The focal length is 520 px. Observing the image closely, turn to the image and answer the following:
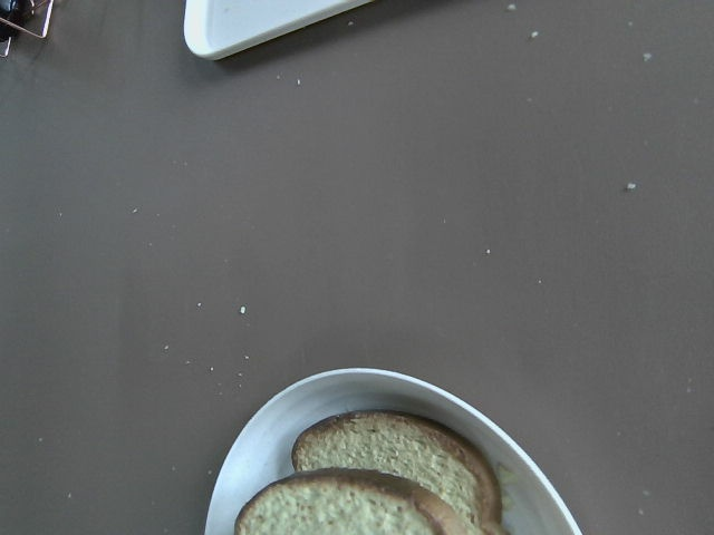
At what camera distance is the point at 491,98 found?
25.0cm

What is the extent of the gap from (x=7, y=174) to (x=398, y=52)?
1.500 feet

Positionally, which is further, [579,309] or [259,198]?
[259,198]

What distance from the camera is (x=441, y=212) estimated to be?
0.842 feet

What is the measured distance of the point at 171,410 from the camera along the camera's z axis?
344 mm

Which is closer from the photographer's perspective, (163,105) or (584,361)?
(584,361)

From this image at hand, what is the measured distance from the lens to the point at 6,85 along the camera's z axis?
1.854 feet

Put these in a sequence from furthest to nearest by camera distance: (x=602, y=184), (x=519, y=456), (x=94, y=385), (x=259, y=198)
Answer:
1. (x=94, y=385)
2. (x=259, y=198)
3. (x=602, y=184)
4. (x=519, y=456)

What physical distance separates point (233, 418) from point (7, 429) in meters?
0.28

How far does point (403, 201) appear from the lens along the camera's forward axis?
269mm

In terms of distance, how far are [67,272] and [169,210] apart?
0.448 ft

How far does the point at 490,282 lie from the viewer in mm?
238

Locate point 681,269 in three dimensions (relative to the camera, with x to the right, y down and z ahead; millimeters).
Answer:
(124, 1, 198)

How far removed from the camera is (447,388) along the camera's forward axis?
0.24 metres

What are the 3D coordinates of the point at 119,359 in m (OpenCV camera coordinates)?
(-0.177, 0.070, 0.383)

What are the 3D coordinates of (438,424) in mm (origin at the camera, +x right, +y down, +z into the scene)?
(35, 69, 225)

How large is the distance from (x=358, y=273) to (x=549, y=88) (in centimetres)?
12.9

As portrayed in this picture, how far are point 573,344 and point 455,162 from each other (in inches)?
4.04

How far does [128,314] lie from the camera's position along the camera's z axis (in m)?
0.38

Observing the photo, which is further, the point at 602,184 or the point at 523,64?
the point at 523,64

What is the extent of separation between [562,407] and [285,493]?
0.395 feet

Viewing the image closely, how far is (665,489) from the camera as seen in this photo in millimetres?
191

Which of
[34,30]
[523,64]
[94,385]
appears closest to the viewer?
[523,64]
